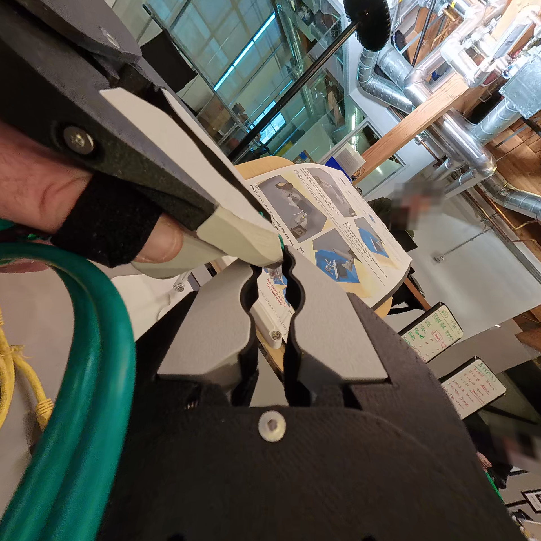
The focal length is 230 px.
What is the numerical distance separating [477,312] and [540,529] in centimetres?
302.4

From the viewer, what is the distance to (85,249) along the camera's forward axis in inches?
2.94

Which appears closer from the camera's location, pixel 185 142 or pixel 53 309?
pixel 185 142

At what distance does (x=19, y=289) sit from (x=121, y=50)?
30.9 centimetres

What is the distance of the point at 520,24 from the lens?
137.7cm

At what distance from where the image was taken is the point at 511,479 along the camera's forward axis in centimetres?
252.0

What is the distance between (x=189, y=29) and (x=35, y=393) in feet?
20.428

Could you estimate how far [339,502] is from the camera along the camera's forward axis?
0.131 feet

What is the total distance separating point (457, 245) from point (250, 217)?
15.863 feet

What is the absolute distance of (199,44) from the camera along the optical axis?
4.484 m

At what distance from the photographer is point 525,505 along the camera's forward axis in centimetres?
226.8

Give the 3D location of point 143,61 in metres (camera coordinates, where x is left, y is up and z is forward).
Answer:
(0.058, 0.096, 0.104)

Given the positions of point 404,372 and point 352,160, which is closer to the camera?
point 404,372

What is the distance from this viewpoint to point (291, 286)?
0.338ft

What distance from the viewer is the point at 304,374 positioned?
7.1cm

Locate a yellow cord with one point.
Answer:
(38, 389)

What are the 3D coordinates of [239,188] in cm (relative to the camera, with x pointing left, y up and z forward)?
(1.6, 4.2, 11.6)

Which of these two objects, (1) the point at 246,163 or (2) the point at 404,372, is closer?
(2) the point at 404,372
